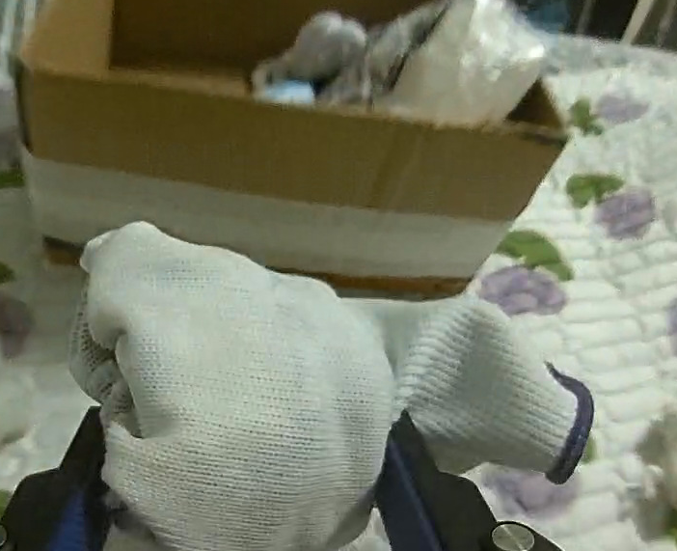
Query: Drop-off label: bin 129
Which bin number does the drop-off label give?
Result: The label gives bin 129.
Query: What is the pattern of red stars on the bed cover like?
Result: It has purple flowers and green leaves, not red stars.
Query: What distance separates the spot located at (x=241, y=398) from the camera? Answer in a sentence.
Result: The scene depth at the spot located at (x=241, y=398) is 9.8 cm.
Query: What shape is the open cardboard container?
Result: Rectangular box
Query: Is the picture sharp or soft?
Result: It is rather soft and blurry, especially toward the background.
